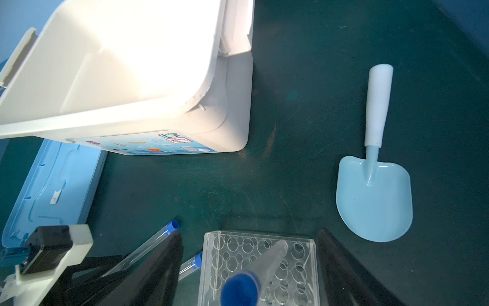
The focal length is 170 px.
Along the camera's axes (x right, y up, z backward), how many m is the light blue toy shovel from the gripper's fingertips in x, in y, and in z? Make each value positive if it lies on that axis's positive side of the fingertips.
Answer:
(0.151, -0.017, -0.106)
